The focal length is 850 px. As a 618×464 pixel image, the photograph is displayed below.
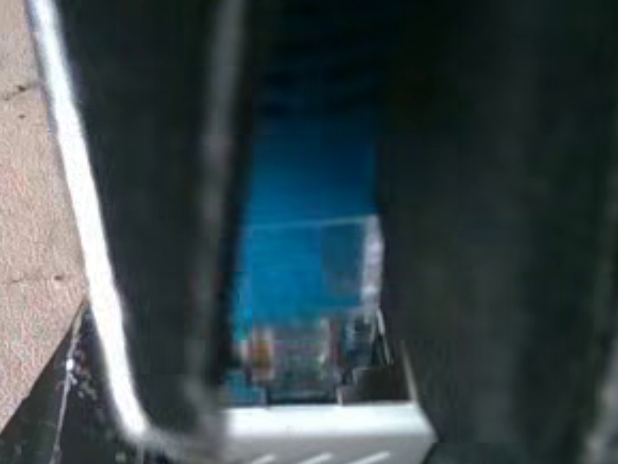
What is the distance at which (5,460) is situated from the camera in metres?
0.06

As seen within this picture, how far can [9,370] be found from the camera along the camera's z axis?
95 mm

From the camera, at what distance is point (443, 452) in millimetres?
67

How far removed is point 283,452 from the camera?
0.07m
